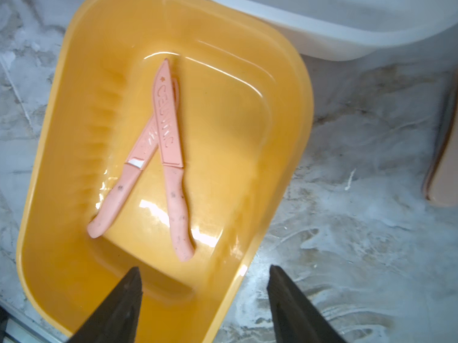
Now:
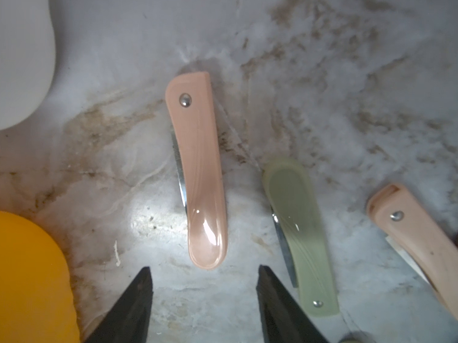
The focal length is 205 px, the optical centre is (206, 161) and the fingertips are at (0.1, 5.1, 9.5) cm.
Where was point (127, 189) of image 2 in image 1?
[387, 129]
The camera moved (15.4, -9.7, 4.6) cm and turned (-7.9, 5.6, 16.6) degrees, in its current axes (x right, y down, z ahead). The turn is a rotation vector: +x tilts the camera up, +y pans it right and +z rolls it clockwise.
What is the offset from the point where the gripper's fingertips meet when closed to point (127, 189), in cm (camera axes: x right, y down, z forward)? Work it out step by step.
In image 1: (387, 129)
Lens distortion: small
Corrected for the turn = (387, 129) rotated by (7.9, -5.6, -16.6) degrees = (342, 56)
Disparity in x = 342 − 127 = 215 px
Pixels from centre = 342 − 206 = 136 px
Depth = (focal length × move right − pixels from centre × move ahead) ÷ disparity = (205 × 15.4 − 136 × 4.6) ÷ 215 = (3157 − 625.6) ÷ 215 = 2531.4 ÷ 215 = 11.8 cm
Right of the camera = (x − centre x) × depth ÷ focal length = (127 − 206) × 11.8 ÷ 205 = -4.5 cm
Down from the camera = (y − centre y) × depth ÷ focal length = (189 − 161) × 11.8 ÷ 205 = 1.6 cm
From the fingertips = (right, down, depth) − fingertips = (-4.5, 1.6, 11.8) − (0.1, 5.1, 9.5) = (-4.6, -3.5, 2.3) cm
Would the fingertips close on that exact spot? no
